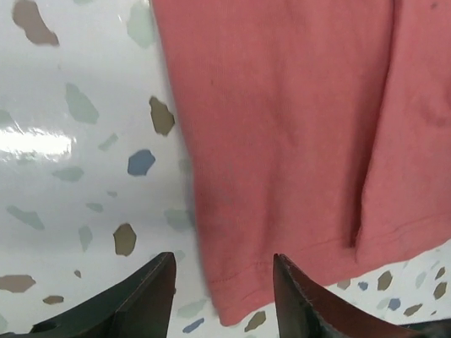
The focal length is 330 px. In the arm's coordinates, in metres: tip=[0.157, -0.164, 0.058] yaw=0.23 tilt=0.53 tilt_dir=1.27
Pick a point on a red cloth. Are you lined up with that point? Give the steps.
Red cloth: pixel (279, 82)
Where the gripper would land: (202, 217)
Error right in the picture ≈ 0.044 m
Error up in the picture ≈ 0.073 m
Picture right, in the arm's axes = (cos(yaw), sin(yaw)) = (cos(0.23), sin(0.23)) = (0.974, 0.228)
Picture up, in the arm's axes = (-sin(yaw), cos(yaw)) = (-0.228, 0.974)
Move = error right · picture right + error up · picture up = 0.044 · (0.974, 0.228) + 0.073 · (-0.228, 0.974) = (0.026, 0.081) m
Target = tip + move = (0.157, -0.164) + (0.026, 0.081) = (0.183, -0.083) m
Length of the move = √(0.026² + 0.081²) = 0.085 m
Lined up (within 0.02 m)? 0.085 ≥ 0.02, so no
